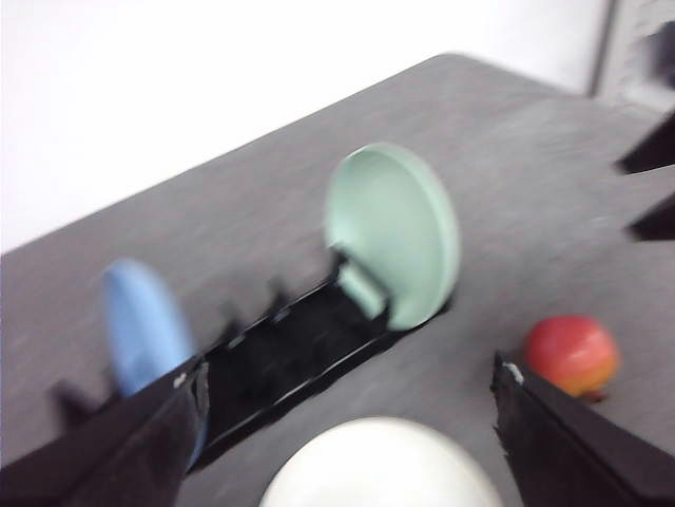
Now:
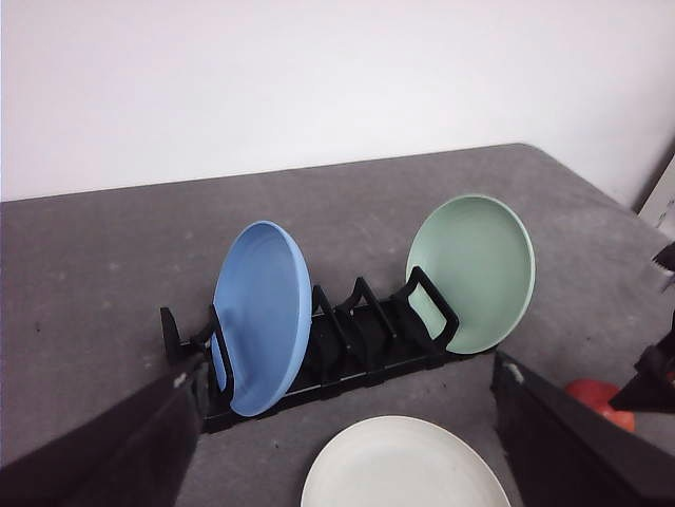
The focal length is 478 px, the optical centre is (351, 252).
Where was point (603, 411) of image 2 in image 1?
[573, 350]
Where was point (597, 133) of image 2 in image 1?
[526, 16]
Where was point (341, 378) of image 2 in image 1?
[278, 399]
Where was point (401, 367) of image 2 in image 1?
[346, 362]
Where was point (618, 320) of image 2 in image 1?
[582, 226]
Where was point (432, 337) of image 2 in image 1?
[375, 316]
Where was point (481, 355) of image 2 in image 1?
[436, 317]
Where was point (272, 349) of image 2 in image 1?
hidden
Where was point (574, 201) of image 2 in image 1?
[512, 102]
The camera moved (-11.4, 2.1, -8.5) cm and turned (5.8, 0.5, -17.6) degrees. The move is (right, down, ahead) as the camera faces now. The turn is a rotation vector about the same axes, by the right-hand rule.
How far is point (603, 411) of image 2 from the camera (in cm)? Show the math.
Match in image 1: (573, 350)
Lens distortion: small
Corrected for the turn = (573, 350) rotated by (-5.8, -0.5, 17.6) degrees = (527, 465)
Disparity in x = 527 - 603 = -76 px
Pixels from centre = 527 - 351 = 176 px
Depth = (focal length × move right - pixels from centre × move ahead) / disparity = (478 × (-11.4) - 176 × (-8.5)) / (-76) = (-5449.2 - (-1496)) / (-76) = -3953.2 / (-76) = 52.0 cm
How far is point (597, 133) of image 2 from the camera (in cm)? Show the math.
Match in image 1: (526, 16)
Lens distortion: small
Corrected for the turn = (526, 16) rotated by (-5.8, -0.5, 17.6) degrees = (568, 133)
Disparity in x = 568 - 597 = -29 px
Pixels from centre = 568 - 351 = 217 px
Depth = (focal length × move right - pixels from centre × move ahead) / disparity = (478 × (-11.4) - 217 × (-8.5)) / (-29) = (-5449.2 - (-1844.5)) / (-29) = -3604.7 / (-29) = 124.3 cm
